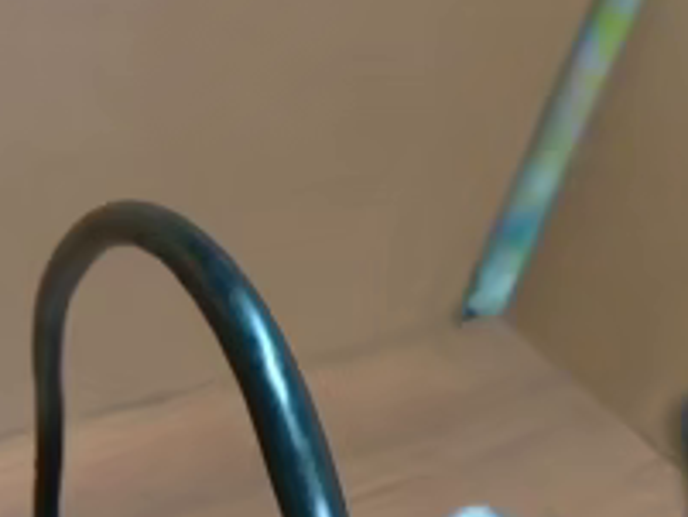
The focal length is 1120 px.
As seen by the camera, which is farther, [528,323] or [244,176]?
[528,323]

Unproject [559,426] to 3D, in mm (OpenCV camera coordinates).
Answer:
(218, 170, 1115)

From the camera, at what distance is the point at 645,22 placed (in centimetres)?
107.6

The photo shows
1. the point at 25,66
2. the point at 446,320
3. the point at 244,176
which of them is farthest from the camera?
the point at 446,320

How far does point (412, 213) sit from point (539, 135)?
166mm

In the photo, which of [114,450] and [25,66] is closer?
[25,66]

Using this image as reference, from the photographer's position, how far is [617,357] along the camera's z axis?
1.155 metres

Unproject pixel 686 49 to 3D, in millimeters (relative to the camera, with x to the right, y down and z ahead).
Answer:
(318, -193, 1044)

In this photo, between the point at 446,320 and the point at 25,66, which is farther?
the point at 446,320

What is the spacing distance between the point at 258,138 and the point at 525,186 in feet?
1.235

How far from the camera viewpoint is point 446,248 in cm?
114.0

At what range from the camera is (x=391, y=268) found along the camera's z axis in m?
1.099

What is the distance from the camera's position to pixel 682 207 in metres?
1.070

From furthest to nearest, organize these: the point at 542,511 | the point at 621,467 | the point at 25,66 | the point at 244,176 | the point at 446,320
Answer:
the point at 446,320 > the point at 621,467 > the point at 542,511 > the point at 244,176 > the point at 25,66

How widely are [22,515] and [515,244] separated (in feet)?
2.012

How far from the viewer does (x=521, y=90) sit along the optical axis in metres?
1.069

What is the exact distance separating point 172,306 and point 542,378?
0.440m

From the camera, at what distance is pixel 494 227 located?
1.171m

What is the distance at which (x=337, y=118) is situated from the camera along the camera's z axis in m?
0.932

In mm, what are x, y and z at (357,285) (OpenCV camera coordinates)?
(14, 28, 1081)

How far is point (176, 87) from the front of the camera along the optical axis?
81.2cm

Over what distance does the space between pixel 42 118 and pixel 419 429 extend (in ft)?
1.555

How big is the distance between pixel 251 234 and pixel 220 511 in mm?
232
